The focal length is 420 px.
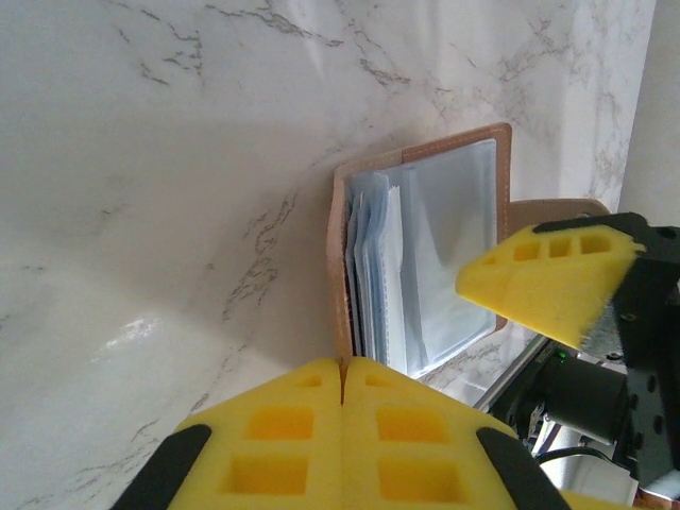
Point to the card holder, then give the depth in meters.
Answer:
[425, 235], 0.157 meters

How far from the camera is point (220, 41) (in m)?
0.104

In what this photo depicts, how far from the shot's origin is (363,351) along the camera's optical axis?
12.3 cm

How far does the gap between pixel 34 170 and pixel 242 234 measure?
0.170ft

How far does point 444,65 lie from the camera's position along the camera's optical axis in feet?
0.580

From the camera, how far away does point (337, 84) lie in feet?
0.443

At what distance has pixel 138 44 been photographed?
0.297ft

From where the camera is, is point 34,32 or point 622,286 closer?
point 34,32

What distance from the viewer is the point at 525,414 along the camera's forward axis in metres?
0.341

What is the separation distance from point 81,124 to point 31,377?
0.055m

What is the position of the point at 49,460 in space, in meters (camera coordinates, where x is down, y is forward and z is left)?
(0.048, 0.095, 0.067)

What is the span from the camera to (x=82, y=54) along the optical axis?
84 mm

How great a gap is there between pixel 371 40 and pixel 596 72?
28.5 cm

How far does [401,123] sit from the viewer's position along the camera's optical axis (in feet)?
0.535

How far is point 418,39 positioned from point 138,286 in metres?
0.134

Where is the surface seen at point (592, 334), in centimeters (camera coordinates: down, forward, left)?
(3.3, 16.8, -10.3)

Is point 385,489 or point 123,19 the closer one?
point 385,489

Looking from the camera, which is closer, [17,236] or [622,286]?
[17,236]
